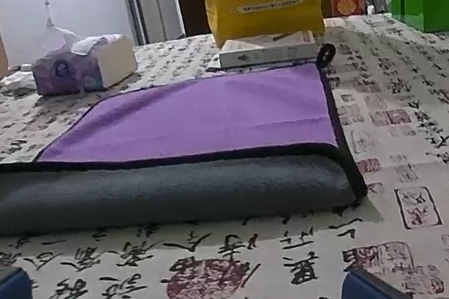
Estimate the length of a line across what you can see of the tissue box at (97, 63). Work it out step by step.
True size ≈ 16.1 cm
Edge pixels: (34, 79), (134, 54)
Size in the image = √((134 − 34)² + (79 − 54)²) = 103 px
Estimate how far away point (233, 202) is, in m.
0.29
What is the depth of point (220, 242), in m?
0.28
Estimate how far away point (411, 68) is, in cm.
49.8
